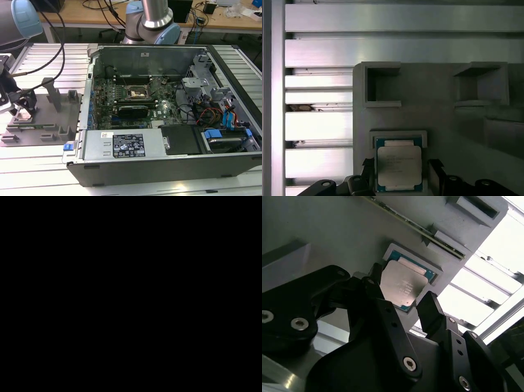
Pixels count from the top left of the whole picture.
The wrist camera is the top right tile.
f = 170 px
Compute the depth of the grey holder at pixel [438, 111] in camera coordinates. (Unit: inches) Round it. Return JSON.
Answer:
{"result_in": 7}
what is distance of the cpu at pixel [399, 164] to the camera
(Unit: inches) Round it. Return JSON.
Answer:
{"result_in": 6}
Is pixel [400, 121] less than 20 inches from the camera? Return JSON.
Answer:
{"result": true}
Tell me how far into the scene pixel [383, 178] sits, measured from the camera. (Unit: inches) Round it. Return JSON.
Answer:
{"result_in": 6}
